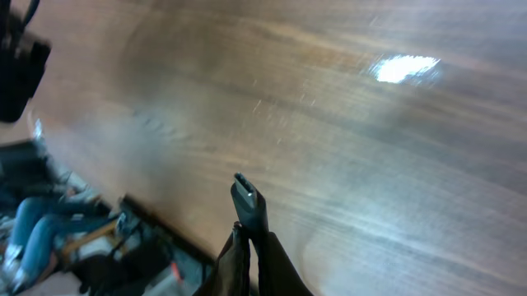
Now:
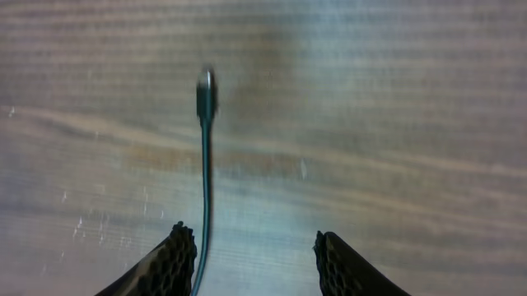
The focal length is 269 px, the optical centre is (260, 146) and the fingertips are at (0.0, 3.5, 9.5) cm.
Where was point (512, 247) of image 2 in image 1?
out of view
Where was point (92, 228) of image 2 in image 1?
[265, 107]
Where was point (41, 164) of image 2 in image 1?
[248, 58]
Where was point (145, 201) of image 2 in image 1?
[304, 91]
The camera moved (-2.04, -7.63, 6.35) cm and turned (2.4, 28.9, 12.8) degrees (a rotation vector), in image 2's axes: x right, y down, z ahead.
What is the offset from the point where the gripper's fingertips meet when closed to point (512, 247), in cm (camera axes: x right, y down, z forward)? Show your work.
Match in image 1: out of view, so can't triangulate
Depth ≈ 19.1 cm
Right of the camera ≈ 18.1 cm
Down from the camera ≈ 7.3 cm
Offset = (right, down, depth) − fingertips = (18.1, 7.3, 19.1) − (0.0, 3.5, 9.5) = (18.1, 3.8, 9.6) cm
If I closed now, would that point be between the fingertips? no
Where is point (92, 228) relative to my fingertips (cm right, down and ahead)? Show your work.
Match in image 1: (265, 107)
Lens distortion: small
Without the rotation = (265, 107) rotated by (-2.4, -28.9, -12.8) degrees = (110, 131)
Disparity in y = 131 − 228 = -97 px
Pixels from centre = 131 − 146 = -15 px
Depth = (focal length × move down − pixels from centre × move ahead) ÷ disparity = (269 × (-7.63) − (-15) × 6.35) ÷ (-97) = (-2052.47 − (-95.25)) ÷ (-97) = -1957.22 ÷ (-97) = 20.2 cm
Right of the camera ≈ -12.9 cm
Down from the camera ≈ 6.2 cm
Offset = (right, down, depth) − fingertips = (-12.9, 6.2, 20.2) − (0.0, 3.5, 9.5) = (-12.9, 2.7, 10.7) cm
If I closed now, would that point be between the fingertips? no
